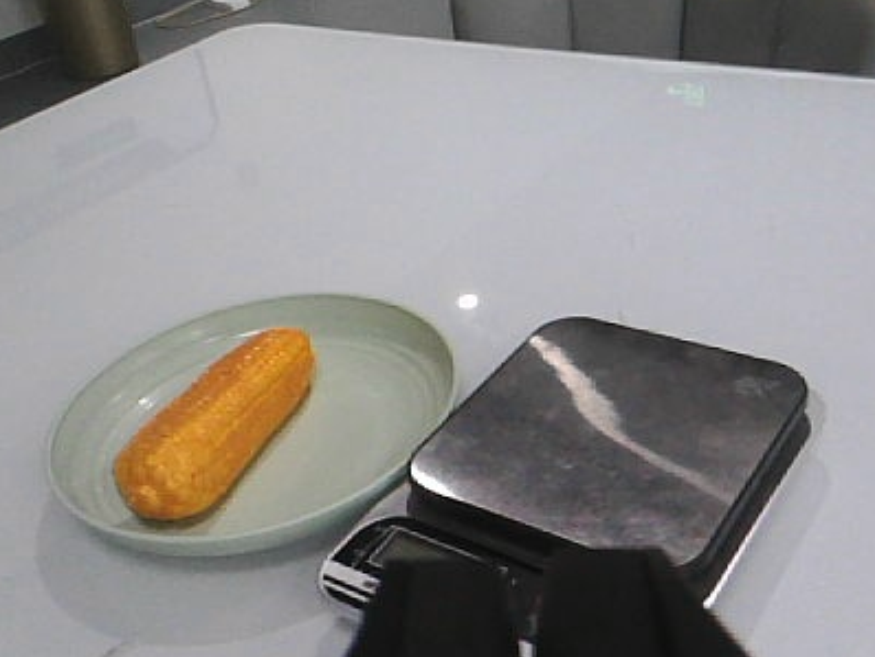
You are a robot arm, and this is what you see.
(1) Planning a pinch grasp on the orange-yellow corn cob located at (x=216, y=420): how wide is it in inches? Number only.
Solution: 1.8
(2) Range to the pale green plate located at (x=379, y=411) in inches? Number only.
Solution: 21.3
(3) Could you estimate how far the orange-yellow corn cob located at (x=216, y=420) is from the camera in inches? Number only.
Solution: 19.4
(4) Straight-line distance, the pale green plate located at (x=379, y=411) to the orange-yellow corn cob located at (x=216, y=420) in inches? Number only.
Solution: 3.3
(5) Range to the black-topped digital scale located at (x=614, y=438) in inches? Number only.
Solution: 17.8
